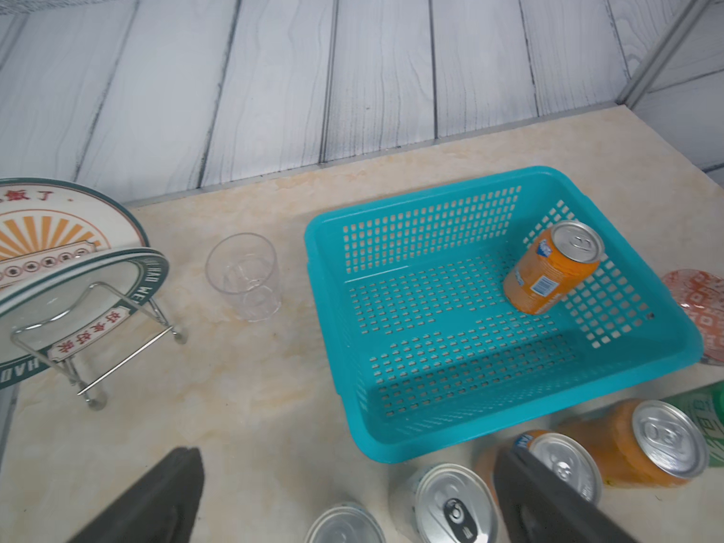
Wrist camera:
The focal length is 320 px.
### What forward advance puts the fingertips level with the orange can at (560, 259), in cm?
24.5cm

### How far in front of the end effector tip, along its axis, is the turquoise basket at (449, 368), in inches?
9.3in

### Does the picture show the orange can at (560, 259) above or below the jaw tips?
above

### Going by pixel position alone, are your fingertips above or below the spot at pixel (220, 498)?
above

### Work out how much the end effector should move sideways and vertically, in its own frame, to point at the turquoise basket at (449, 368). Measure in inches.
right: 5.4in and down: 7.3in

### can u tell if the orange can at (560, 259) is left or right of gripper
right

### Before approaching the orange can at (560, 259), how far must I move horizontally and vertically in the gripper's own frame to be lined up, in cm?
right: 23.5cm and down: 5.2cm

